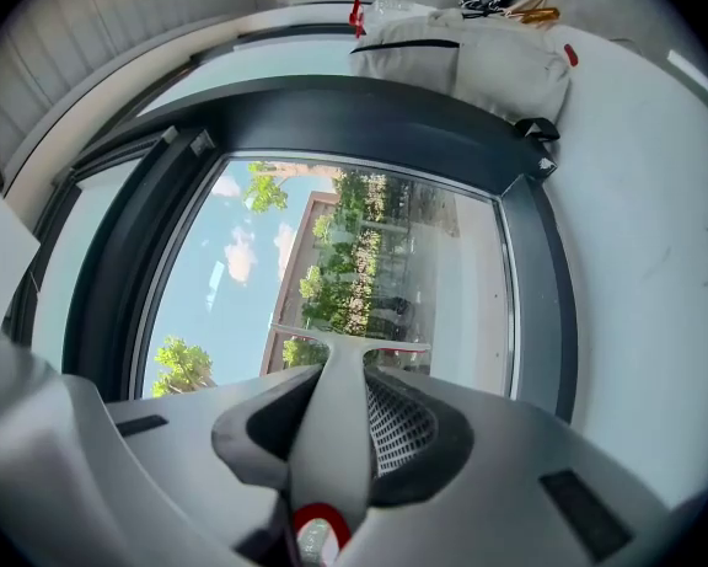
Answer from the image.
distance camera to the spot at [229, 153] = 28 centimeters.
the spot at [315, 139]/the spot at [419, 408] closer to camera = The spot at [419, 408].
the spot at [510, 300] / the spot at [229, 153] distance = 59 centimeters.
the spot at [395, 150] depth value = 26 centimeters.
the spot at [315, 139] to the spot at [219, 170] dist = 22 centimeters.
